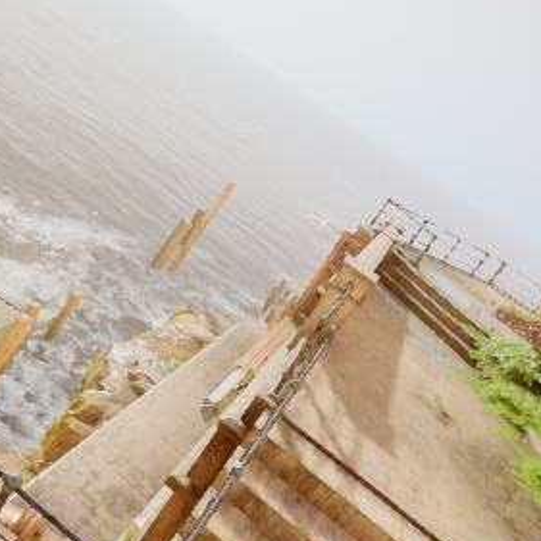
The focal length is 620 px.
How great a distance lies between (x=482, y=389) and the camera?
1197 cm

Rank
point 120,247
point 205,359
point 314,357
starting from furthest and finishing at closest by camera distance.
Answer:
point 120,247
point 205,359
point 314,357

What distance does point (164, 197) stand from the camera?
41.1m

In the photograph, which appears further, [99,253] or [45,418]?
[99,253]

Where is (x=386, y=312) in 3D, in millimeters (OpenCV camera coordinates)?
(2342, 784, 12758)

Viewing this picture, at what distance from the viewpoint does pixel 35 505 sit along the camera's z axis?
4154 mm

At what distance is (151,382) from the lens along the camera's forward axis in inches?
668

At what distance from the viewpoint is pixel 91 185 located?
114ft

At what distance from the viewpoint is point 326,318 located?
6.42 m

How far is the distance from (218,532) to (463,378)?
7679 millimetres

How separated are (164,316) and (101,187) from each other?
540 inches

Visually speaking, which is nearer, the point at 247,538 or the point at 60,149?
the point at 247,538

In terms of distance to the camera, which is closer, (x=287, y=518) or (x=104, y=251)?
(x=287, y=518)

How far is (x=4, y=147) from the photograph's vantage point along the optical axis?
3194 centimetres

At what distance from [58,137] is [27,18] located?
41348mm

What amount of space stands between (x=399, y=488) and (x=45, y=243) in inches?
814

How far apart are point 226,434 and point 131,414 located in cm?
697

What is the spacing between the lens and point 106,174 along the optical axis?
38093 mm

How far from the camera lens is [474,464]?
8.53 metres

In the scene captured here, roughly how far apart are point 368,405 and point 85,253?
19.9 meters

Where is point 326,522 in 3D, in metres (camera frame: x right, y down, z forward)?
(0.51, 2.27, 6.01)

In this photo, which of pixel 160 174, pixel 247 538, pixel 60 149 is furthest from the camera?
pixel 160 174

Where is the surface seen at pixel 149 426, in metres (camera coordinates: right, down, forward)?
(-2.49, 3.09, 13.06)
